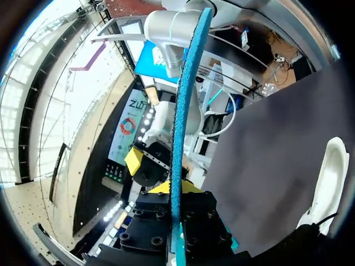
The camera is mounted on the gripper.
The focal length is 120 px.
From the camera, how far is the insole near (180,111)? about 0.07 m
How far is pixel (265,125) from me, looking through this camera? about 0.41 m
Between pixel (108,72) and pixel (104,141), which is nearer the lens? pixel (108,72)
How much distance lies between the insole near (180,111) and pixel (245,85), point to point? about 1.96 m
quick q: pixel (251,68) under 0.8 m from the cam? Answer yes or no. no
Please report the distance between the lens and pixel (148,105). about 6.28 m
How much distance separates the camera from pixel (245,85)? about 1.50 m
